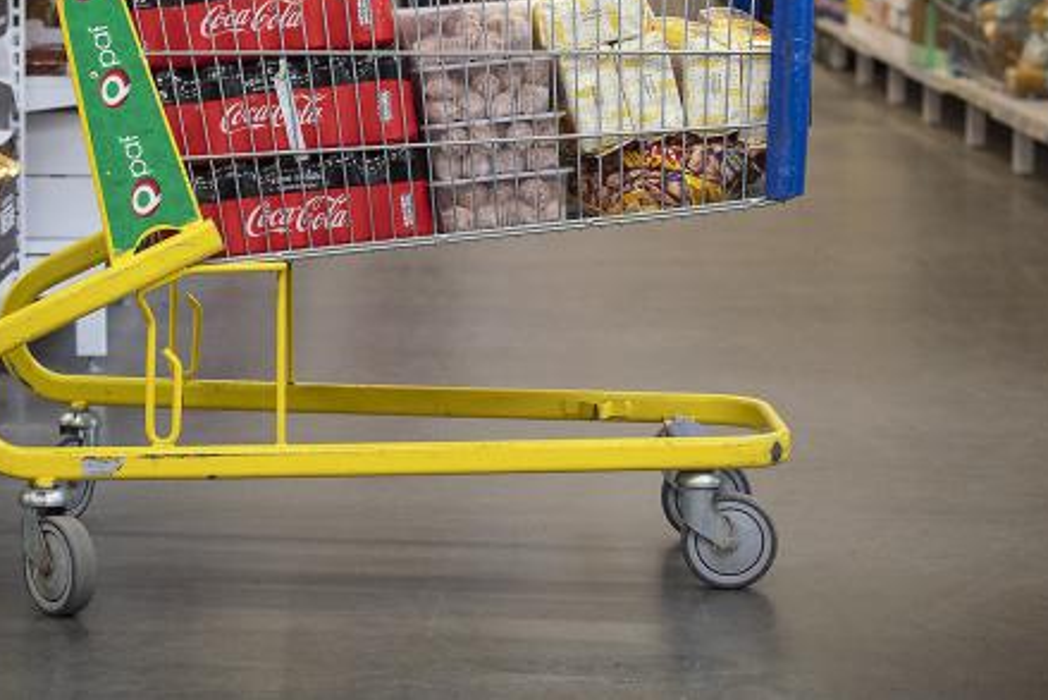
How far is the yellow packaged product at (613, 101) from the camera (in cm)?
306.1
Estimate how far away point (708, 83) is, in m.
3.094
